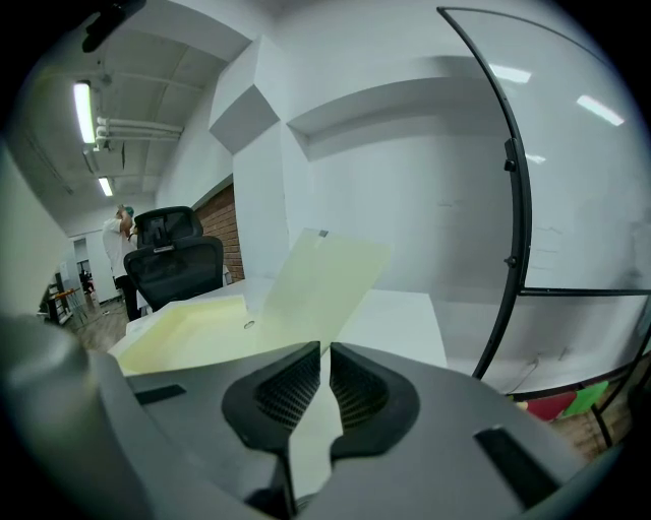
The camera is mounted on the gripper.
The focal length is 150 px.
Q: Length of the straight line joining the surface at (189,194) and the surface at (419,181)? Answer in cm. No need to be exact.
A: 204 cm
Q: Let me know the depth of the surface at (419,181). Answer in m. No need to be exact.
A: 0.49 m
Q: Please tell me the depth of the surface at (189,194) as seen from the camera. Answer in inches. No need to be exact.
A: 50 in
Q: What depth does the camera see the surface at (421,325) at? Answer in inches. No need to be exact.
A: 11 in
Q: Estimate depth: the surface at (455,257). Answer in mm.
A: 478 mm
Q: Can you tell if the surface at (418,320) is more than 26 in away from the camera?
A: nope
